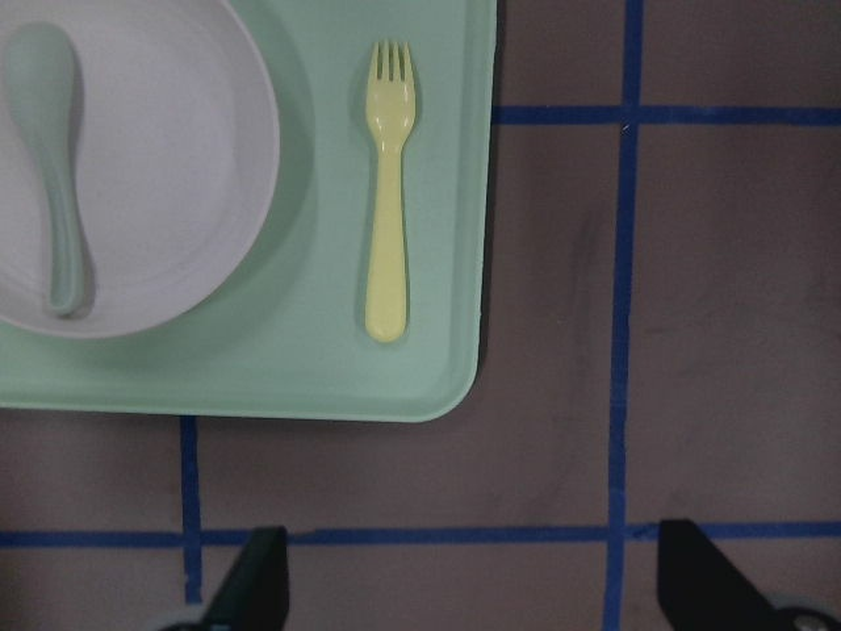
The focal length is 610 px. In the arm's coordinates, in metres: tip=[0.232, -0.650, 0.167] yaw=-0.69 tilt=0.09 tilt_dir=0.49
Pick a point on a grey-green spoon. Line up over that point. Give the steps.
Grey-green spoon: pixel (40, 62)
Spot straight below the gripper: (438, 416)
Offset right in the picture ≈ -0.201 m
Offset up in the picture ≈ 0.190 m
Picture right, in the arm's axes = (cos(yaw), sin(yaw)) = (cos(-0.69), sin(-0.69)) = (0.771, -0.637)
Picture up, in the arm's axes = (-sin(yaw), cos(yaw)) = (0.637, 0.771)
Move = offset right × picture right + offset up × picture up = -0.201 × (0.771, -0.637) + 0.190 × (0.637, 0.771) = (-0.034, 0.275) m
Target = tip + move = (0.232, -0.650) + (-0.034, 0.275) = (0.198, -0.375) m
Length of the move = √((-0.034)² + 0.275²) = 0.277 m
Lined up already (within 0.02 m)? 0.277 ≥ 0.02, so no
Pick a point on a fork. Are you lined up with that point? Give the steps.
Fork: pixel (389, 108)
Spot straight below the gripper: (438, 416)
Offset right in the picture ≈ -0.022 m
Offset up in the picture ≈ 0.165 m
Picture right, in the arm's axes = (cos(yaw), sin(yaw)) = (cos(-0.69), sin(-0.69)) = (0.771, -0.637)
Picture up, in the arm's axes = (-sin(yaw), cos(yaw)) = (0.637, 0.771)
Move = offset right × picture right + offset up × picture up = -0.022 × (0.771, -0.637) + 0.165 × (0.637, 0.771) = (0.088, 0.141) m
Target = tip + move = (0.232, -0.650) + (0.088, 0.141) = (0.320, -0.509) m
Length of the move = √(0.088² + 0.141²) = 0.166 m
Lined up (within 0.02 m)? 0.166 ≥ 0.02, so no
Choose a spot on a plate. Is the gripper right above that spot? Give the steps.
Plate: pixel (176, 143)
Spot straight below the gripper: (438, 416)
Offset right in the picture ≈ -0.137 m
Offset up in the picture ≈ 0.150 m
Picture right, in the arm's axes = (cos(yaw), sin(yaw)) = (cos(-0.69), sin(-0.69)) = (0.771, -0.637)
Picture up, in the arm's axes = (-sin(yaw), cos(yaw)) = (0.637, 0.771)
Move = offset right × picture right + offset up × picture up = -0.137 × (0.771, -0.637) + 0.150 × (0.637, 0.771) = (-0.010, 0.203) m
Target = tip + move = (0.232, -0.650) + (-0.010, 0.203) = (0.222, -0.447) m
Length of the move = √((-0.010)² + 0.203²) = 0.203 m
Lined up (within 0.02 m)? 0.203 ≥ 0.02, so no
